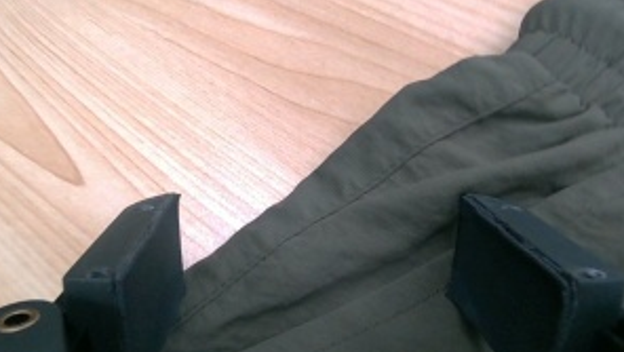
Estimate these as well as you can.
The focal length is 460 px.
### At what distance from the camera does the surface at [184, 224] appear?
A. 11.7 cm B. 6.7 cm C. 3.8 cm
A

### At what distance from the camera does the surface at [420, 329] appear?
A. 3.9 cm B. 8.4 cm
B

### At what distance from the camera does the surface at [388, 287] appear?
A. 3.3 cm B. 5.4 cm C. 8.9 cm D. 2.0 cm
C

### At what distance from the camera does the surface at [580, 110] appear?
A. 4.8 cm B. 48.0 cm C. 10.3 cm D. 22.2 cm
C

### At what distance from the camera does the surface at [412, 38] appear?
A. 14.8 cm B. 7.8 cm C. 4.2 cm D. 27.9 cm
A

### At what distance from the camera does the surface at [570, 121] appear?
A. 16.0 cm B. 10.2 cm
B

